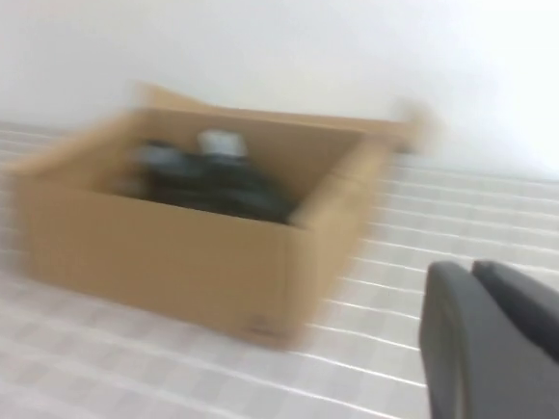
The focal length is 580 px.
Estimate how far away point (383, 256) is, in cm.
59.8
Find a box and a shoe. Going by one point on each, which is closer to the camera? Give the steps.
Box: pixel (182, 256), depth ~ 49.5 cm
Shoe: pixel (211, 182), depth ~ 60.8 cm
Comparison: 49.5 < 60.8
Answer: box
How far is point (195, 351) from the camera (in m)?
0.48
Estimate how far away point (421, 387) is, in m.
0.44
